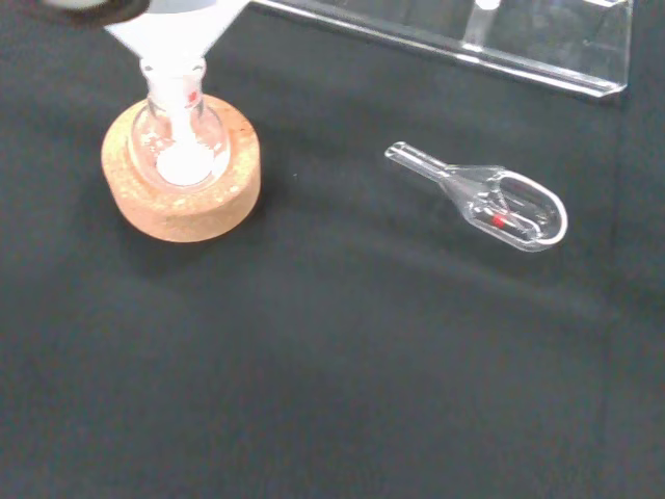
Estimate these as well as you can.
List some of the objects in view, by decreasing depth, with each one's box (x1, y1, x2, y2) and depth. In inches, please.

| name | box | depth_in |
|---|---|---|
| clear acrylic stand | [255, 0, 634, 98] | 17.2 |
| clear glass scoop | [385, 142, 568, 252] | 13.9 |
| cork ring stand | [102, 96, 261, 242] | 12.6 |
| round bottom glass flask | [128, 58, 231, 193] | 12.3 |

